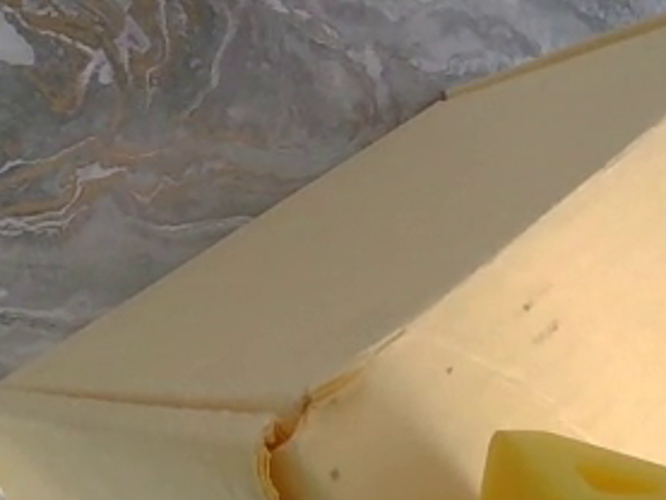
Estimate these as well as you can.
Input: Determine whether point (551, 383) or point (222, 270) is closer to the camera.
[A] point (222, 270)
[B] point (551, 383)
Output: B
Input: What's the spatial distance between point (222, 270) and point (186, 484)?
[A] 5.1 inches
[B] 2.9 inches
[C] 9.0 inches
Output: B
Input: What is the depth value of point (155, 352)?
[A] 14.2 inches
[B] 5.5 inches
[C] 3.4 inches
[D] 8.8 inches
Output: B
Input: please estimate depth for point (583, 491)
[A] 6.9 inches
[B] 4.7 inches
[C] 3.2 inches
Output: C
Input: How far off is point (458, 272) from whoever took this picture?
[A] 3.1 inches
[B] 4.5 inches
Output: B
